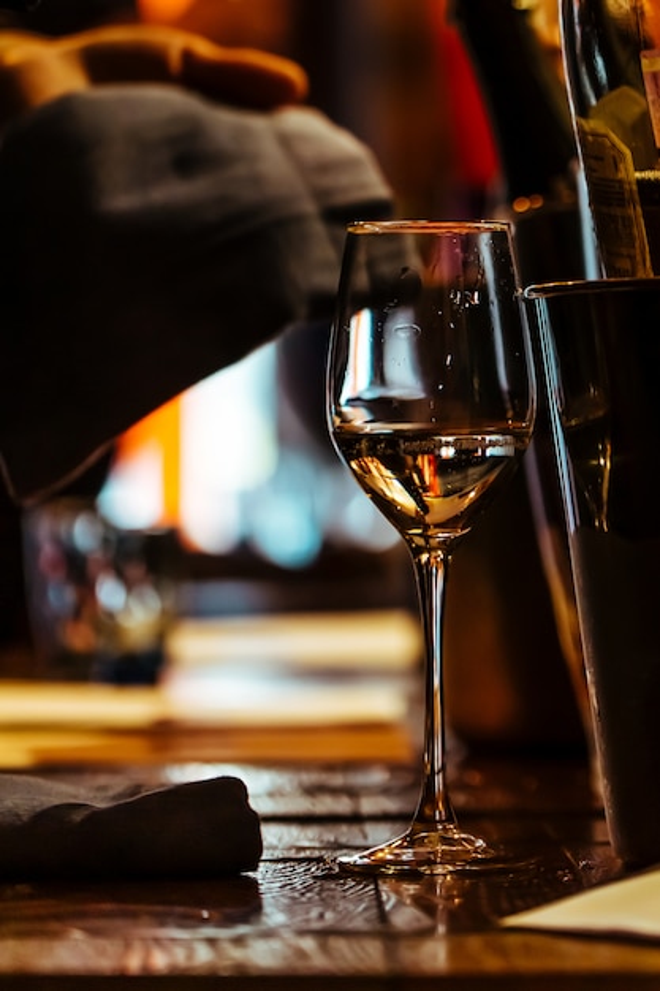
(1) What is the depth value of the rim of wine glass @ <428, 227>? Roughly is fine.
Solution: about 953 mm
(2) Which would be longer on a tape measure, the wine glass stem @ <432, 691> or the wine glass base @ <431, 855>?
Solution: the wine glass stem
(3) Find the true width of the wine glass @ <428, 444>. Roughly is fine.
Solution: about 66 mm
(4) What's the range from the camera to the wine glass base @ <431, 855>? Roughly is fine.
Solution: about 944 mm
